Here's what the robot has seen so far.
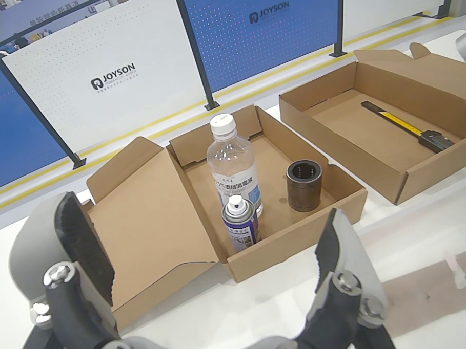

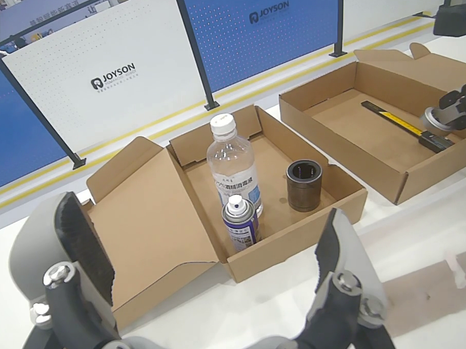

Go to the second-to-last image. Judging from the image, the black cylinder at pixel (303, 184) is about 8.3 cm long.
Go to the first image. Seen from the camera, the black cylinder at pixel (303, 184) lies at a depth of 35.2 cm.
